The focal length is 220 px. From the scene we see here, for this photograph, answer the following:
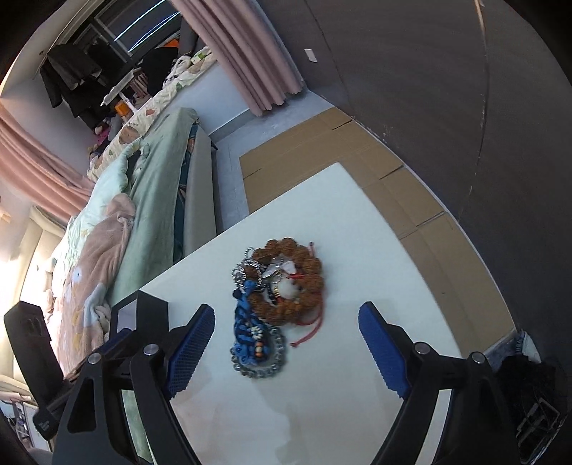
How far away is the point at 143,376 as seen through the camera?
0.052 m

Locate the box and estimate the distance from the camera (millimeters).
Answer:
(123,311), 292 millimeters

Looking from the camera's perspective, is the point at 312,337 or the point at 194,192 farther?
the point at 194,192

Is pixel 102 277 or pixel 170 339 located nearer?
pixel 170 339

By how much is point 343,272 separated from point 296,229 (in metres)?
0.080

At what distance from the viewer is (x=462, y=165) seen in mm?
416

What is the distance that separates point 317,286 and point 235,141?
5.091ft

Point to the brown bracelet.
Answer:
(312, 283)

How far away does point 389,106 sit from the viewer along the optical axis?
60.8 centimetres

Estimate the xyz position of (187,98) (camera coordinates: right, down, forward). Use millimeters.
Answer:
(-726, -1076, 1231)

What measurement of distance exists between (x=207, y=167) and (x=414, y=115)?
1.038 meters

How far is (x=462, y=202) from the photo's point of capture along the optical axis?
0.493m

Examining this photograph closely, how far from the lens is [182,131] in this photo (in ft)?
3.341

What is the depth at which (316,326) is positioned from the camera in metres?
0.199

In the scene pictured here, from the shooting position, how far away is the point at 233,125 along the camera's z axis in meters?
1.532

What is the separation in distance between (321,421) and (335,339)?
83 mm

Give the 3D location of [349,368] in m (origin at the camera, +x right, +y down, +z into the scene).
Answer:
(0.056, 0.110, 0.168)

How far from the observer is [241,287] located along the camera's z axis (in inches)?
8.99

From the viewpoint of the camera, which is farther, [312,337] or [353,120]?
[353,120]
